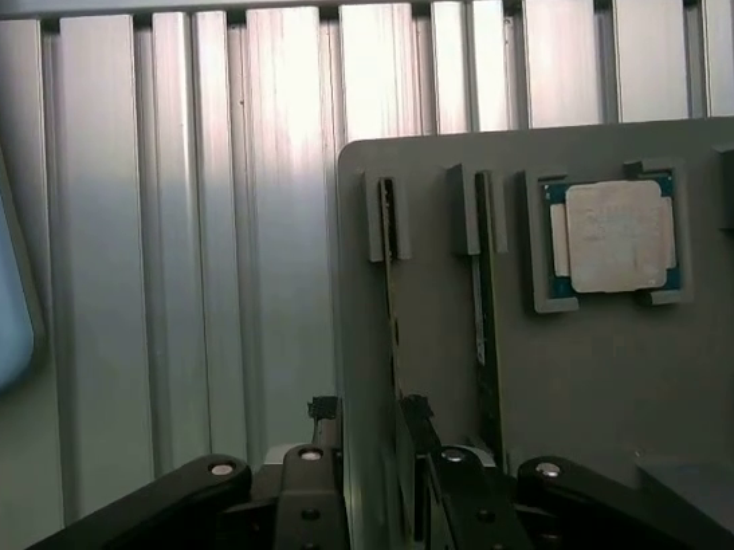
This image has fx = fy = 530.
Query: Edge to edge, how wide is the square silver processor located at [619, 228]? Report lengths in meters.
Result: 0.048 meters wide.
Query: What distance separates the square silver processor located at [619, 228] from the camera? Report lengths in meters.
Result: Roughly 0.205 meters.
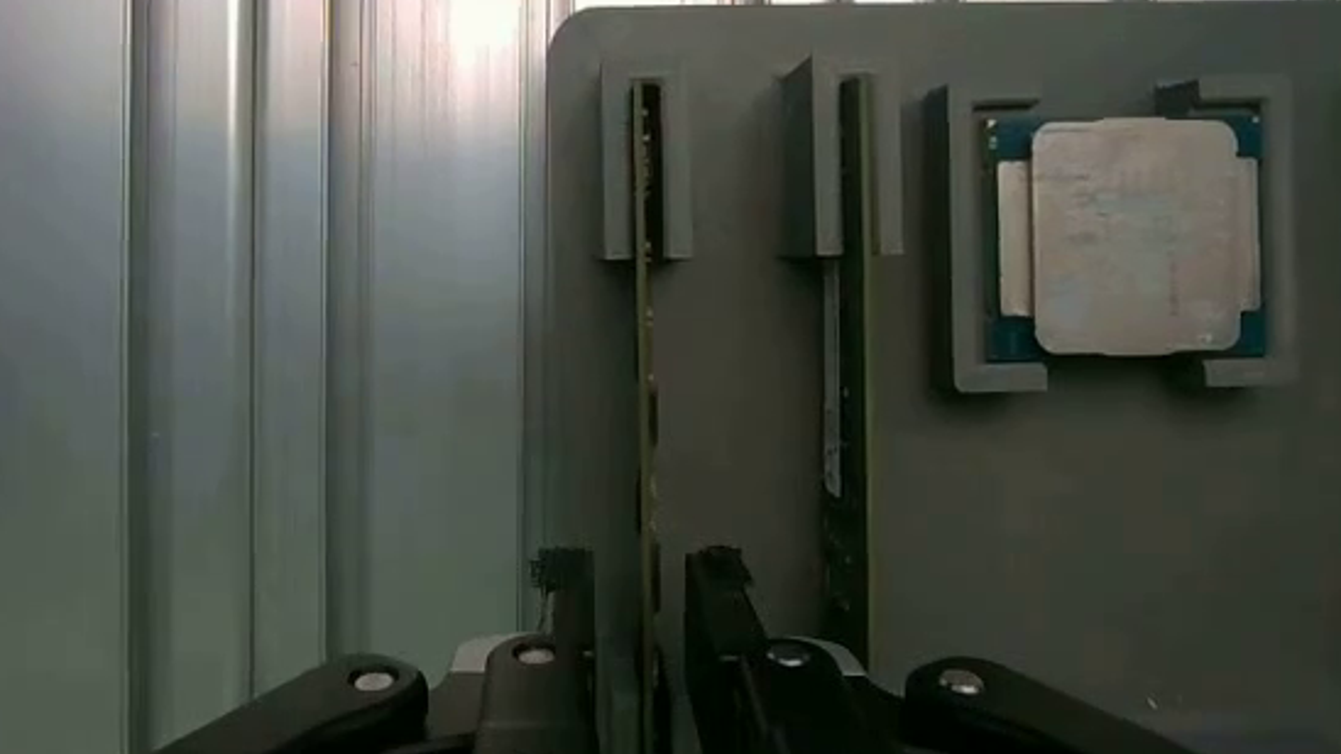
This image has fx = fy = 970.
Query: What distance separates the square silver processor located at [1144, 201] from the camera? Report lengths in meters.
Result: Roughly 0.174 meters.
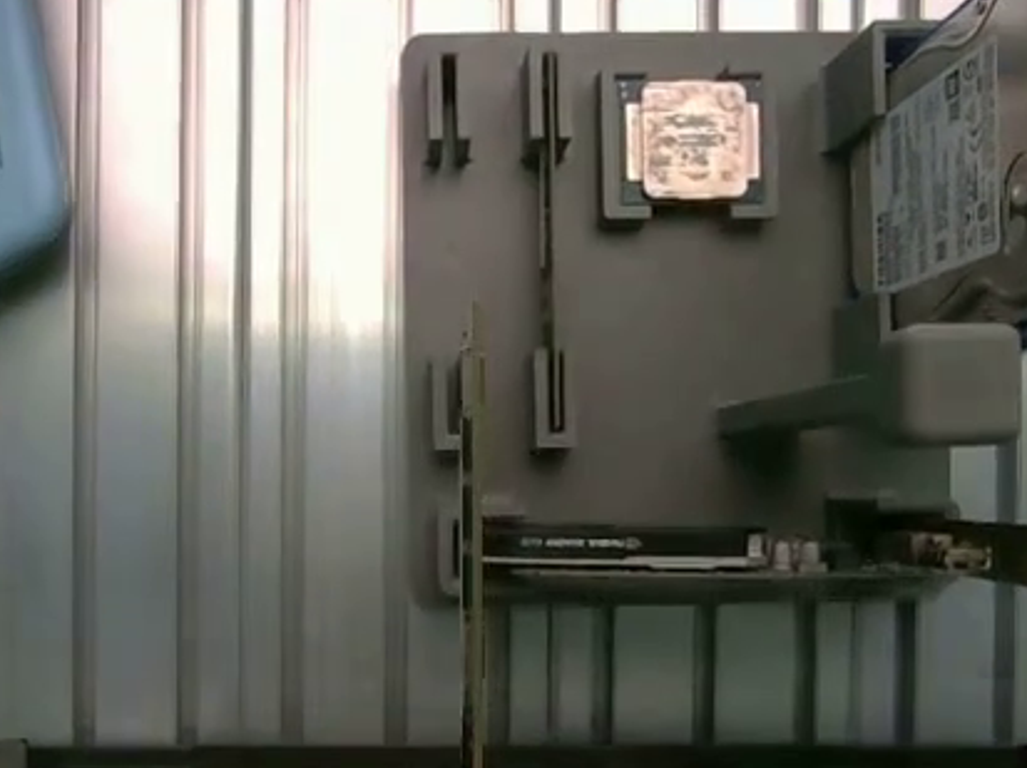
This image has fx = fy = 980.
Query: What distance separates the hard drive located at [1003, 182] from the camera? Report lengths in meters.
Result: Roughly 0.272 meters.
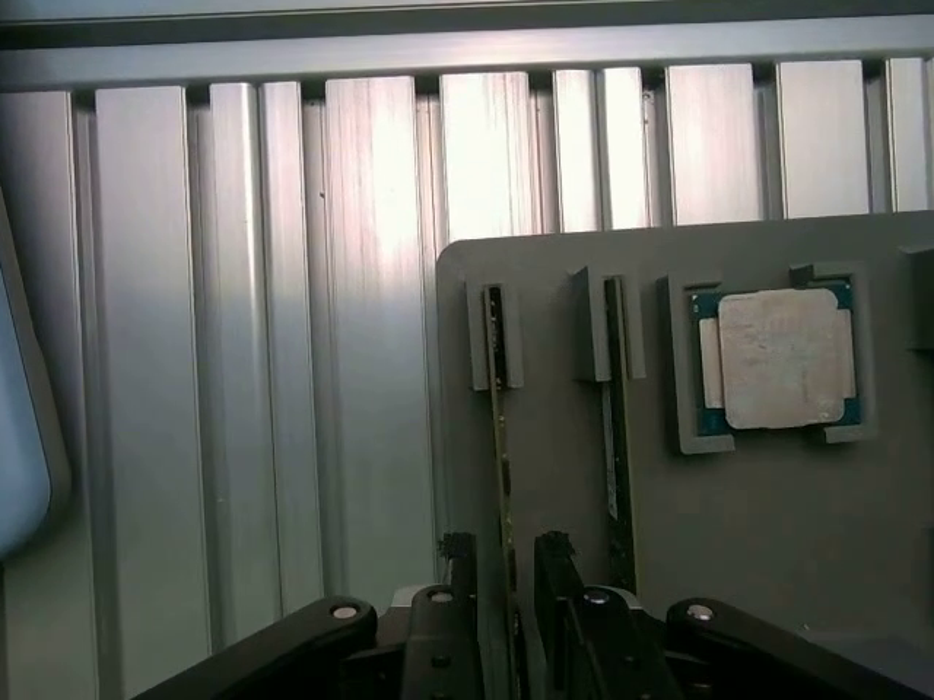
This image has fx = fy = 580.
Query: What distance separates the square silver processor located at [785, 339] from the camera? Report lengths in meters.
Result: Roughly 0.179 meters.
